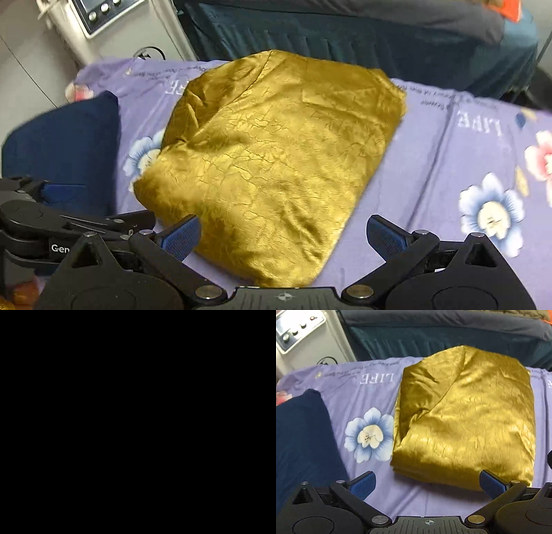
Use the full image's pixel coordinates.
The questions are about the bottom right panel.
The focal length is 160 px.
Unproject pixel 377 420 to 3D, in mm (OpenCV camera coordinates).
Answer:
(-82, -4, 370)

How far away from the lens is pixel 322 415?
34.2 cm

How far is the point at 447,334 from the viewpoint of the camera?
0.780 meters

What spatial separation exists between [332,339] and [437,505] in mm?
737

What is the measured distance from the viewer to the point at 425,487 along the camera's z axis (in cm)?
28.4

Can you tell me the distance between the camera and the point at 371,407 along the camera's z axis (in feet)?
1.285

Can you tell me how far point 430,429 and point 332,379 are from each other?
0.393 metres

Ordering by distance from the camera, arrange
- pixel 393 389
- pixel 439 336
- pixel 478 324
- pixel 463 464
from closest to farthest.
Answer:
pixel 463 464 < pixel 393 389 < pixel 478 324 < pixel 439 336

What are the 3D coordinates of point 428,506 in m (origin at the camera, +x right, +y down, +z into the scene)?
(0.024, 0.151, 0.266)

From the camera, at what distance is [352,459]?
0.328 meters

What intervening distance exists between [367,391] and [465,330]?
0.617 meters

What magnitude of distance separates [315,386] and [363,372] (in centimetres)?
17.4

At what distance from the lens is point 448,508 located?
26.0cm

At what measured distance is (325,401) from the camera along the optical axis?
16.63 inches

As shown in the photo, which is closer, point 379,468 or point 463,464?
point 463,464

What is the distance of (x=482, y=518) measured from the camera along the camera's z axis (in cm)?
5.7

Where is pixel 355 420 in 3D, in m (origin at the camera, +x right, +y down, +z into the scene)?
(-0.141, -0.004, 0.376)

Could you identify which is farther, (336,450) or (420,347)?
(420,347)

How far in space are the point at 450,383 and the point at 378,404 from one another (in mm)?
190

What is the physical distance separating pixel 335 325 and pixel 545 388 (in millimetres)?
821

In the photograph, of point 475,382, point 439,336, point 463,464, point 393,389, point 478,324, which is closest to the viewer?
point 463,464

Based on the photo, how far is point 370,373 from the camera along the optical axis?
0.453 meters

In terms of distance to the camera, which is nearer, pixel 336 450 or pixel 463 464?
pixel 463 464
